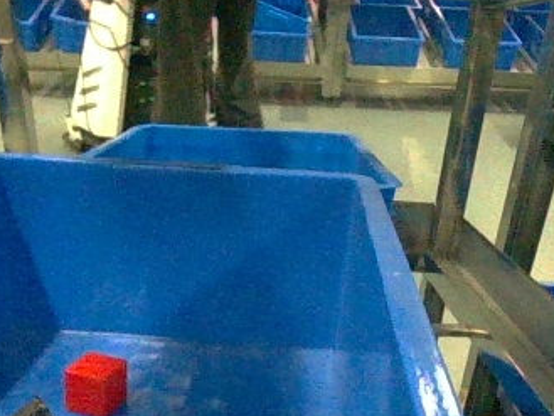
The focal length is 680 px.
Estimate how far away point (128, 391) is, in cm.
56.3
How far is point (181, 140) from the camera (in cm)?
102.0
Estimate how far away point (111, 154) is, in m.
0.822
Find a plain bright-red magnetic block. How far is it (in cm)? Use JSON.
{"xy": [95, 378], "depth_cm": 51.1}
